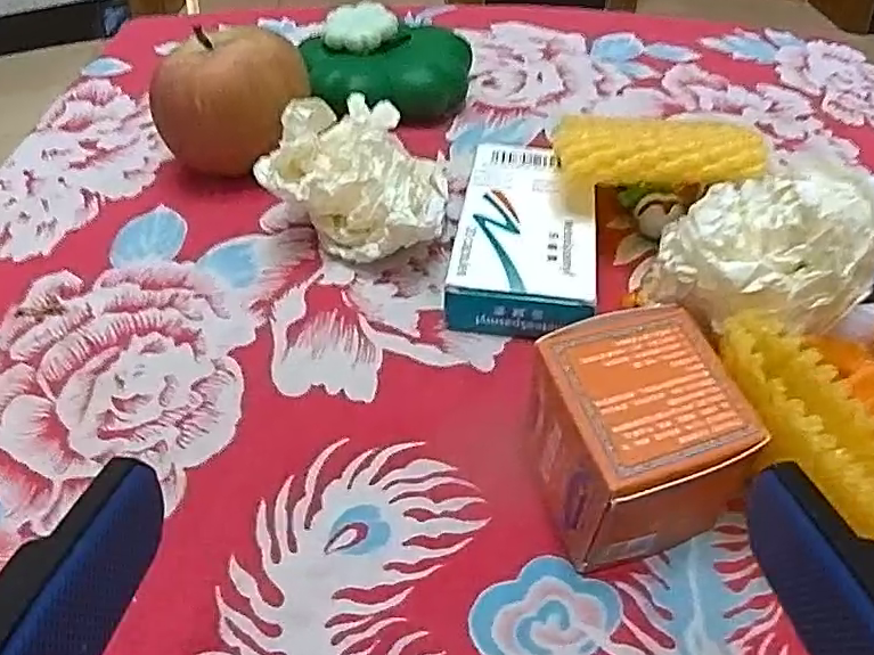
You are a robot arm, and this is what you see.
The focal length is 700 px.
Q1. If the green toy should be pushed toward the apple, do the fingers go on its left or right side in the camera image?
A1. right

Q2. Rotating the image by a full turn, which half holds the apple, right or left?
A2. left

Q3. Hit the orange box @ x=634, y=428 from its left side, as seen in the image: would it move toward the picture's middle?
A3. no

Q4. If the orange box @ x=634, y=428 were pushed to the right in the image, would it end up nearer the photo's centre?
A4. no

